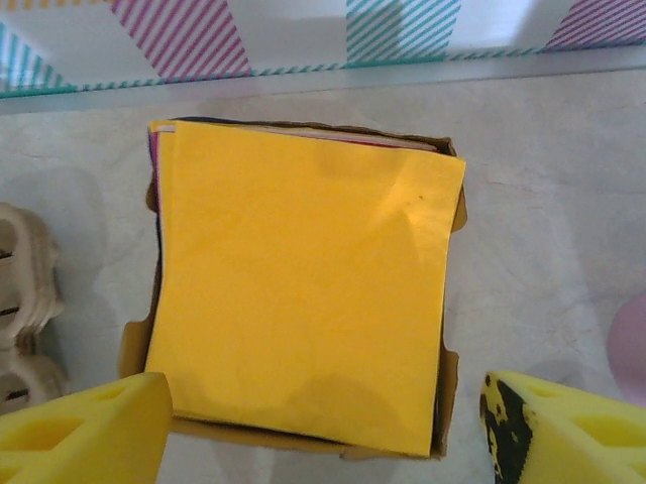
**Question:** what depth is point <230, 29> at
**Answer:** 0.315 meters

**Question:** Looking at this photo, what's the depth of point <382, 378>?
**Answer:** 0.257 meters

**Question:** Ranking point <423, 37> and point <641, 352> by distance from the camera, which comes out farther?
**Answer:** point <423, 37>

